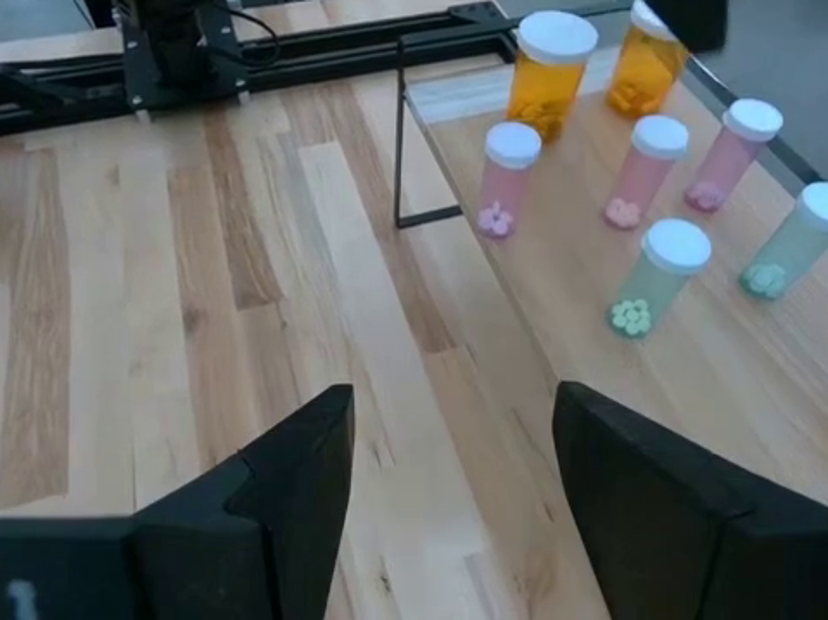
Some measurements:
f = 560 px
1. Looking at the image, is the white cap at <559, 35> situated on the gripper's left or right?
right
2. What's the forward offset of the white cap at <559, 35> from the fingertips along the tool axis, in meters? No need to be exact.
~0.26 meters
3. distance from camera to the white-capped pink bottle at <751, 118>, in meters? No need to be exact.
~0.29 meters
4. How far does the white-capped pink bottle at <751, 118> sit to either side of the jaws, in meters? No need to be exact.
right 0.17 meters
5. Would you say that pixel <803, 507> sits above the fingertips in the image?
no
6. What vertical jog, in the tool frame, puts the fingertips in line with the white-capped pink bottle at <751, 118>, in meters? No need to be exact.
up 0.05 meters
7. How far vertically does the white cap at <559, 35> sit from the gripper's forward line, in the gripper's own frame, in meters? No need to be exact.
up 0.09 meters
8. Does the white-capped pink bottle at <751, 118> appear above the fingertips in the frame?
yes
